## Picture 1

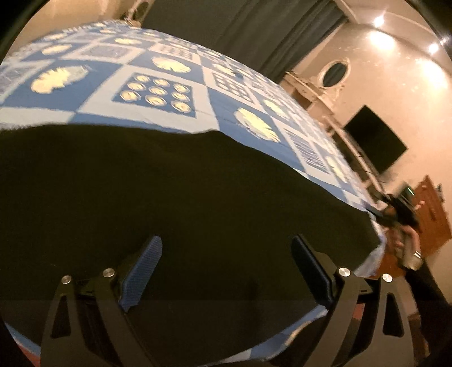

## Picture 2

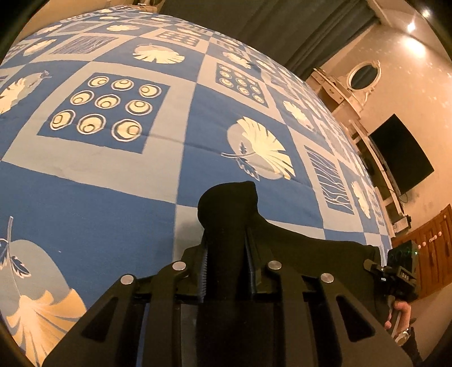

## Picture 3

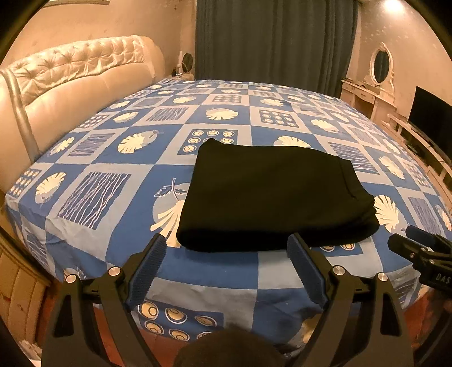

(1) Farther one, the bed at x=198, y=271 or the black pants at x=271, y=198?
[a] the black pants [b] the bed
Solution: [a]
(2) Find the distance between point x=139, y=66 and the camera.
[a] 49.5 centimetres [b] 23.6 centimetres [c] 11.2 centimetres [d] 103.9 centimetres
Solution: [d]
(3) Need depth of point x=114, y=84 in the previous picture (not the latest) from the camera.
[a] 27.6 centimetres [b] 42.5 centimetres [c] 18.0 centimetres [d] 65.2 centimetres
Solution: [c]
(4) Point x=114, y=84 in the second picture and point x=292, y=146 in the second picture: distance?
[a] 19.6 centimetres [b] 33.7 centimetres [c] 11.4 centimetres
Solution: [b]
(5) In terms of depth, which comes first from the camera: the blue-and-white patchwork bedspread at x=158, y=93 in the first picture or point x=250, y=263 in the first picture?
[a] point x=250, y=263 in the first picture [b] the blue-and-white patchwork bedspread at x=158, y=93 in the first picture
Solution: [a]
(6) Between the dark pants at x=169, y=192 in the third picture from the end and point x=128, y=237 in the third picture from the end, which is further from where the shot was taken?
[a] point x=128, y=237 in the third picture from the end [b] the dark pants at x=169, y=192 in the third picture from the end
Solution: [b]
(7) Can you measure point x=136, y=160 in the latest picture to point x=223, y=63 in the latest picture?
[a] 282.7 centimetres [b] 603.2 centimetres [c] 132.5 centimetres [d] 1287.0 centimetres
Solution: [a]
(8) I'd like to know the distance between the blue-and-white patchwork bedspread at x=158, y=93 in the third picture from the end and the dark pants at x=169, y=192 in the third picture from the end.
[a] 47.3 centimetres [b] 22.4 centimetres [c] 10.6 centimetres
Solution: [b]
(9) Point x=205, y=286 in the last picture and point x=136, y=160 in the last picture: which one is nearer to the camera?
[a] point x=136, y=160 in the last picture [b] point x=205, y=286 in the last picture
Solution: [b]
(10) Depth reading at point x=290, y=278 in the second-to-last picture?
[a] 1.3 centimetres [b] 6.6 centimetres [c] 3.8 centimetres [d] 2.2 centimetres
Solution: [b]
